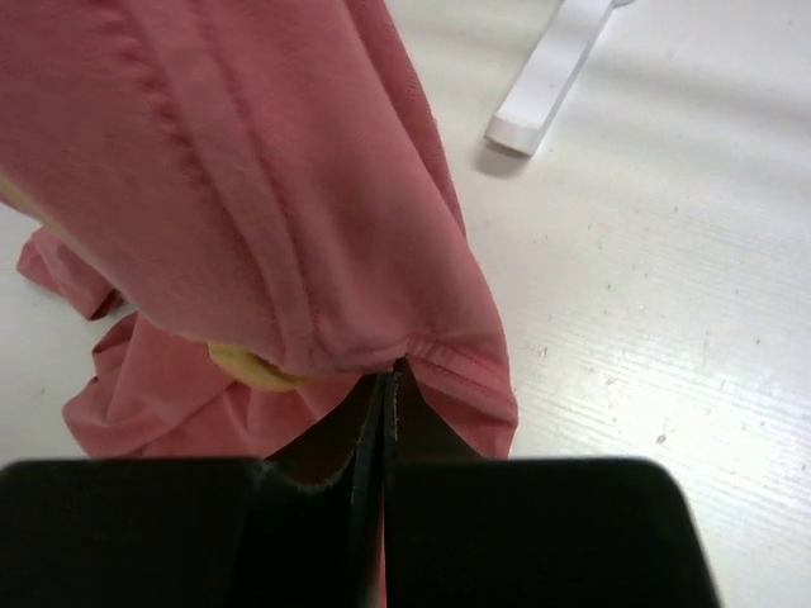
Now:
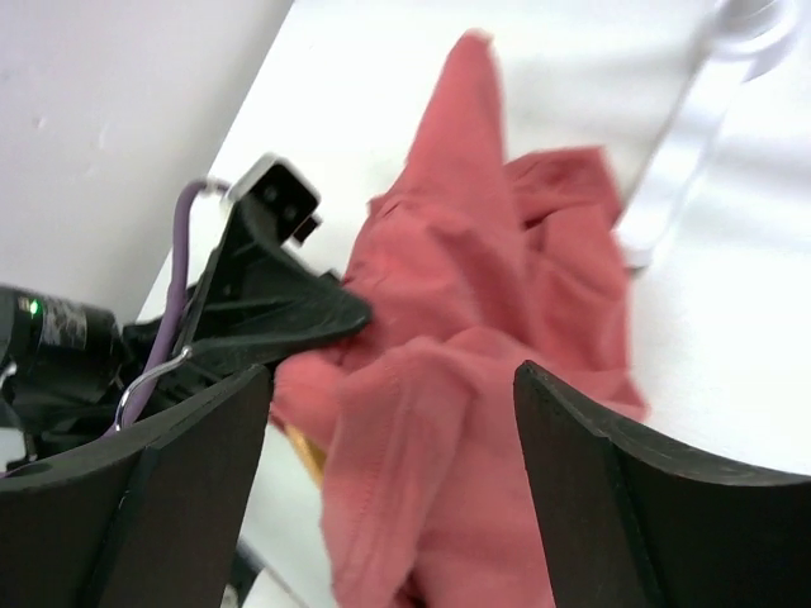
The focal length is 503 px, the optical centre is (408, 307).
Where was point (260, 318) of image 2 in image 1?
out of view
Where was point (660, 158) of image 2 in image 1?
[542, 52]
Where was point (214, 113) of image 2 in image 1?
out of view
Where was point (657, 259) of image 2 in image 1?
[538, 155]
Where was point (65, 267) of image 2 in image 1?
out of view
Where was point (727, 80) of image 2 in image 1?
out of view
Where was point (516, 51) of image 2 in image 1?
out of view
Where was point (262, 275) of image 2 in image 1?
out of view
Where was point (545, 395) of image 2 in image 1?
on the gripper
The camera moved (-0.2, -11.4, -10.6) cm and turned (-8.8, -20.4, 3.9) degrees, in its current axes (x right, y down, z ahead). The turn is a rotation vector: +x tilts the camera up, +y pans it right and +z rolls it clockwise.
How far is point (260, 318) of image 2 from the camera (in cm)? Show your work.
In image 1: out of view, so can't triangulate
Estimated depth: about 22.6 cm
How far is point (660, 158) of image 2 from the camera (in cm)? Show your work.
In image 1: (542, 52)
Lens distortion: small
Corrected for the turn = (542, 52) rotated by (8.8, 20.4, -3.9) degrees = (767, -136)
Disparity in y = -136 - 158 = -294 px
Pixels from centre = -136 - 307 = -443 px
Depth = (focal length * move down - pixels from centre * move ahead) / disparity = (503 * (-11.4) - (-443) * (-10.6)) / (-294) = (-5734.2 - 4695.8) / (-294) = -10430 / (-294) = 35.5 cm
